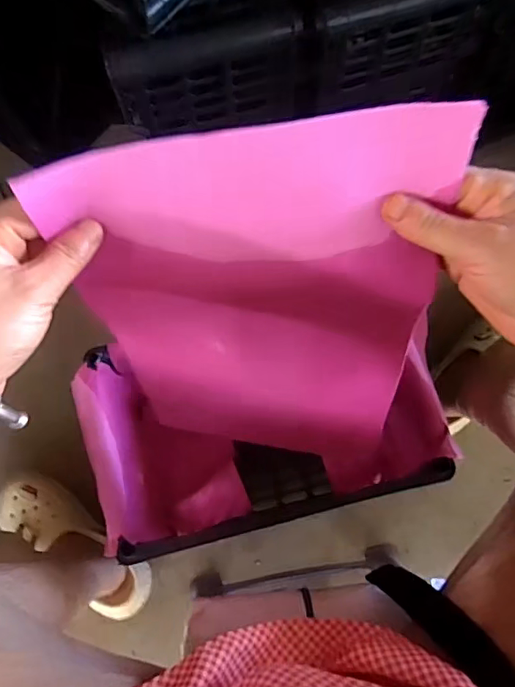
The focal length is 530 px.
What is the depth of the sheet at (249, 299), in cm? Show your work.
Edges: (9, 186), (459, 186)
Real size ≈ 34.5 cm
Apparent size = 459 - 9 = 450 px
Depth = focal length · real size / apparent size = 530 · 34.5 / 450 = 40.6 cm
